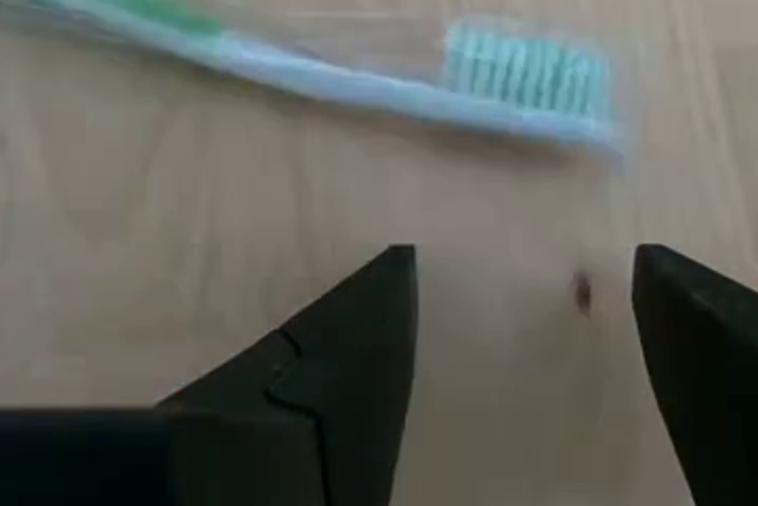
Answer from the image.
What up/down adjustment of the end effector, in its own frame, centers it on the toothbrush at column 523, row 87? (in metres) You'd move 0.025 m up.
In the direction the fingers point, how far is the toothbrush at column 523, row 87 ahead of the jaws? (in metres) 0.018 m along the approach axis.
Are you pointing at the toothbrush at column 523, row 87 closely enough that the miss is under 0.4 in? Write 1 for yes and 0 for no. 0
